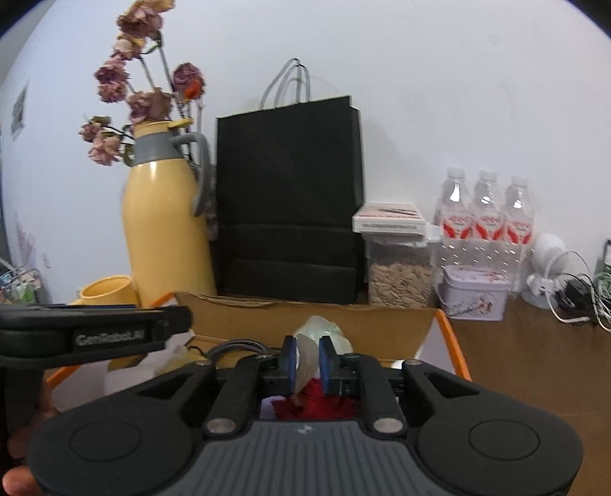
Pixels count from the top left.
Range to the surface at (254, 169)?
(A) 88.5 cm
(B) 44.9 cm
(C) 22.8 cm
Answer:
(B) 44.9 cm
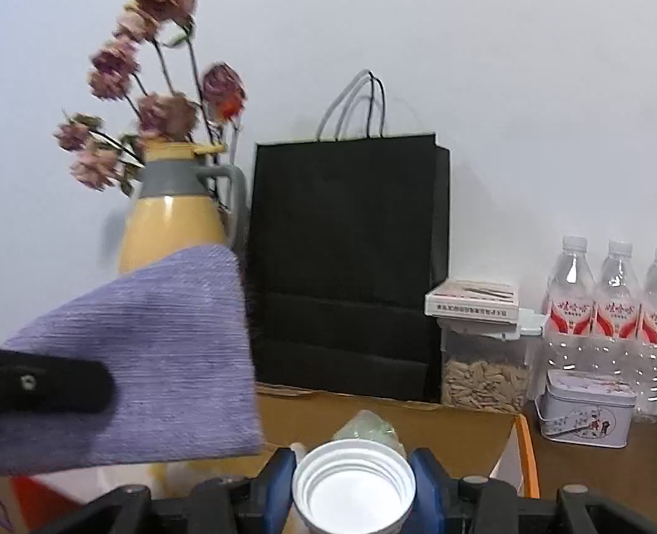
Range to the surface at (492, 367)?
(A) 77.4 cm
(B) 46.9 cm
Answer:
(B) 46.9 cm
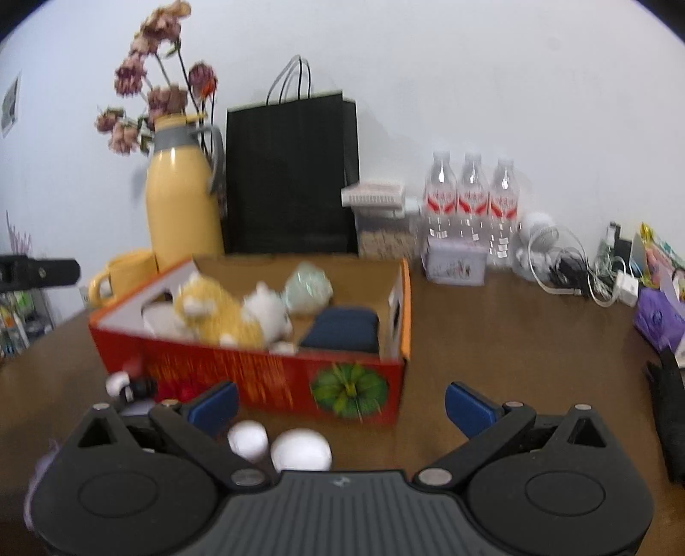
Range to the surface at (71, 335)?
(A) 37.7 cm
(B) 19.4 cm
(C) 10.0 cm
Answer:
(A) 37.7 cm
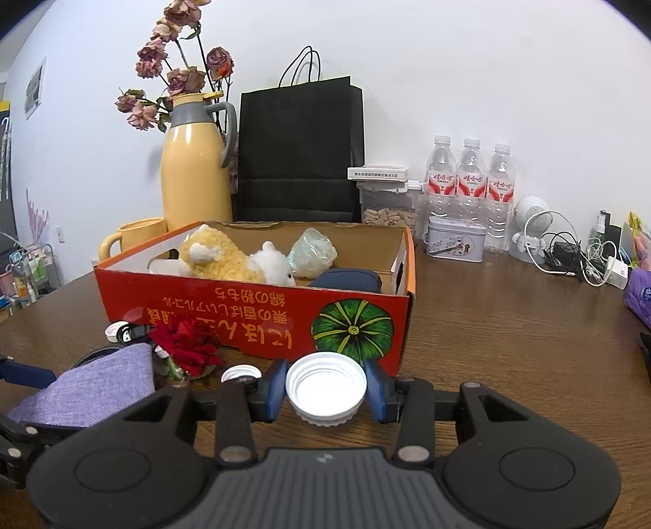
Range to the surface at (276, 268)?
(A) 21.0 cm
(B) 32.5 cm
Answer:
(B) 32.5 cm
